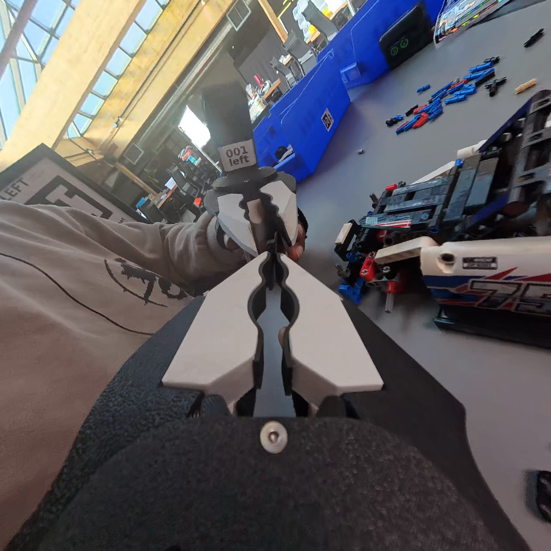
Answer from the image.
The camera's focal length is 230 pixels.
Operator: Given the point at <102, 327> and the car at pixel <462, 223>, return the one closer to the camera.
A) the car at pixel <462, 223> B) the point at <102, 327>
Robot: A) the car at pixel <462, 223>
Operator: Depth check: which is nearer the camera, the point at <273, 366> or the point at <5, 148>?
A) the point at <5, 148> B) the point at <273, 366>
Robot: B) the point at <273, 366>
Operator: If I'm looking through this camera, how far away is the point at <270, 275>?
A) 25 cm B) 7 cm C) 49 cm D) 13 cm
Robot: D) 13 cm
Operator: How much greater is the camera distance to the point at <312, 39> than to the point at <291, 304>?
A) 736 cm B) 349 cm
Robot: B) 349 cm
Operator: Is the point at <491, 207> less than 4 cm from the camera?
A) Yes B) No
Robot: B) No
